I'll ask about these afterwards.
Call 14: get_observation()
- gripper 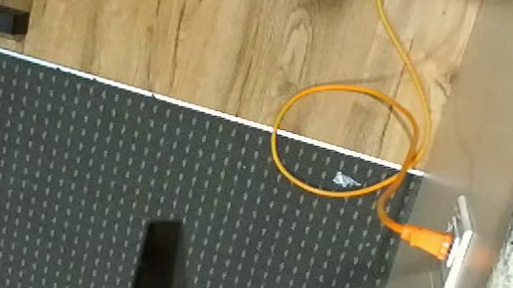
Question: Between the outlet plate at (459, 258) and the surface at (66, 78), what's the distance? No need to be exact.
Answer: 1.0 metres.

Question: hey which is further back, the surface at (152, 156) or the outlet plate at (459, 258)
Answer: The surface at (152, 156).

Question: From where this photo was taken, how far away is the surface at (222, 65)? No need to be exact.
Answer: 1.3 metres.

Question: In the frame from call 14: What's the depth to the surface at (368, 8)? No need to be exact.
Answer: 1.2 metres.

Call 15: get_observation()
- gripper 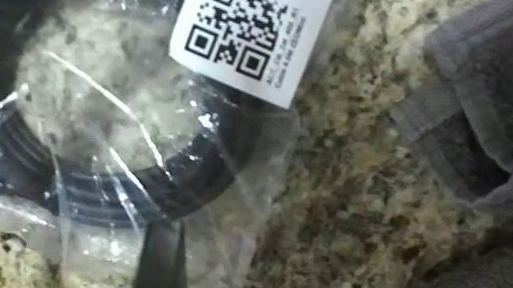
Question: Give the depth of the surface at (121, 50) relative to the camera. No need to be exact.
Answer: 0.3 metres.

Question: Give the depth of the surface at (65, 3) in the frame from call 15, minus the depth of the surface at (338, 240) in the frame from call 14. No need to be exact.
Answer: -1.0 metres.

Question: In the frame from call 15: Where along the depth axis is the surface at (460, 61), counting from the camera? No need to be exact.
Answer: 0.3 metres.

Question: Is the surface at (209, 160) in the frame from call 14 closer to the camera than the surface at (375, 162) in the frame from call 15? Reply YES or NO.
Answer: NO.

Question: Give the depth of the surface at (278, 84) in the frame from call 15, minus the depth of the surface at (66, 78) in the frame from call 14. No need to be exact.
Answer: -1.1 metres.

